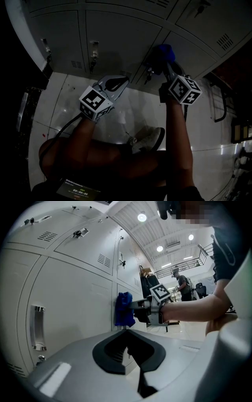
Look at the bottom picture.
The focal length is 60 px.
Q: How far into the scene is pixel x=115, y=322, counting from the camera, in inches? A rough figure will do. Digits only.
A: 9
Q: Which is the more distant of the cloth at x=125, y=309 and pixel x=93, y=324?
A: cloth at x=125, y=309
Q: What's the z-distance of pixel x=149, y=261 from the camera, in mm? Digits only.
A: 3913
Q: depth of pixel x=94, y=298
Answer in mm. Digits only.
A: 188
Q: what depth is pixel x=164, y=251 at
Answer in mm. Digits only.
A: 3128
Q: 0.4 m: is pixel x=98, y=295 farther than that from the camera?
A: no
